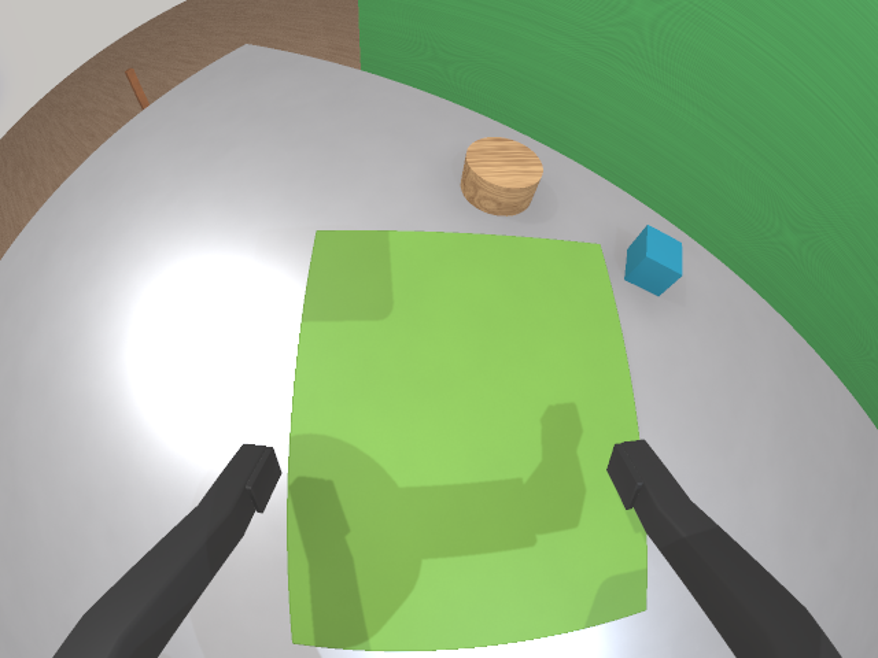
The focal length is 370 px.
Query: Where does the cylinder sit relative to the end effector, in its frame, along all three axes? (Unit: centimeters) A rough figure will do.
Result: right 4 cm; up 8 cm; forward 18 cm
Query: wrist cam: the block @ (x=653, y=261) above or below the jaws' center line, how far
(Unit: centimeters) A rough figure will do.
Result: up 3 cm
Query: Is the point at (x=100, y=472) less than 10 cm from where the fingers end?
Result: no
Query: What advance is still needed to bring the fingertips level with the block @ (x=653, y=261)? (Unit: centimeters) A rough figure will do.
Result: roughly 14 cm
